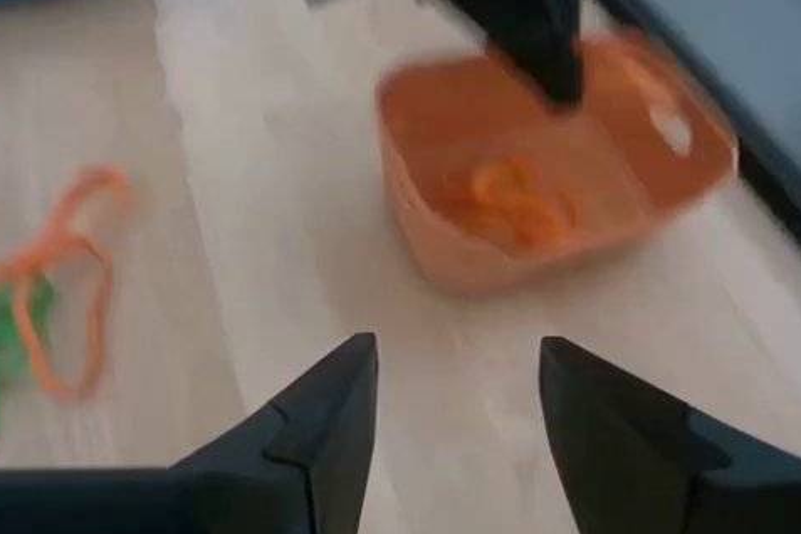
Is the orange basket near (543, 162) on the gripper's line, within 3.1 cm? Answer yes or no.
No.

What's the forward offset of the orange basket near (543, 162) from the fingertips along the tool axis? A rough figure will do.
8 in.

